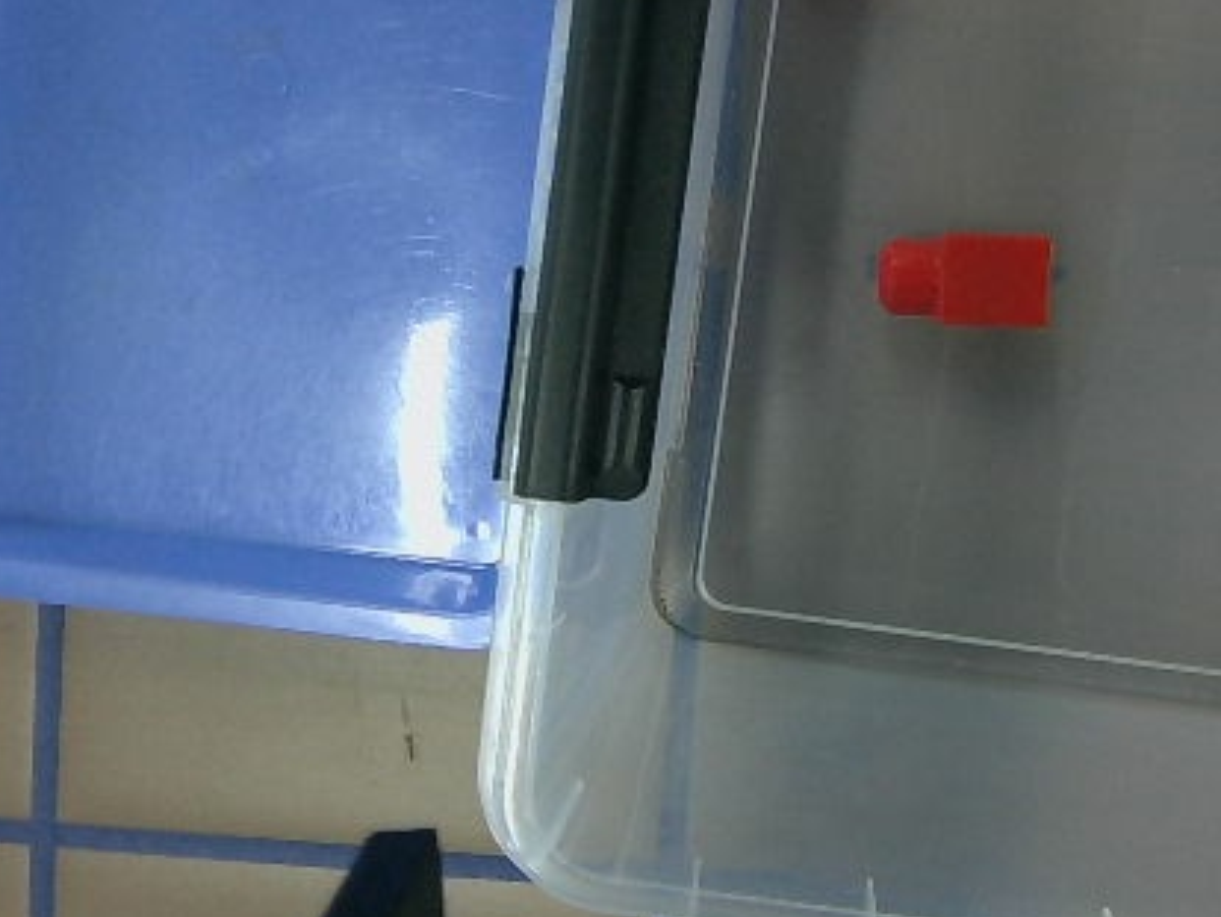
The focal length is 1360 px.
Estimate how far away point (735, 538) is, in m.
0.508
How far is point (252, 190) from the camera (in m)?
0.502
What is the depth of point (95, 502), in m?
0.510
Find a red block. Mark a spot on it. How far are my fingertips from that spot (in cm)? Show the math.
Where the fingertips would meet: at (868, 840), depth ≈ 16.0 cm
Red block: at (968, 278), depth ≈ 46.2 cm
Ahead = object depth - fingertip depth = 46.2 - 16.0 = 30.2 cm
Right of the fingertips ≈ 5.6 cm
Down from the fingertips ≈ -8.0 cm
Total distance = √(ahead² + right² + down²) = √(30.2² + 5.6² + (-8.0)²) = 31.7 cm
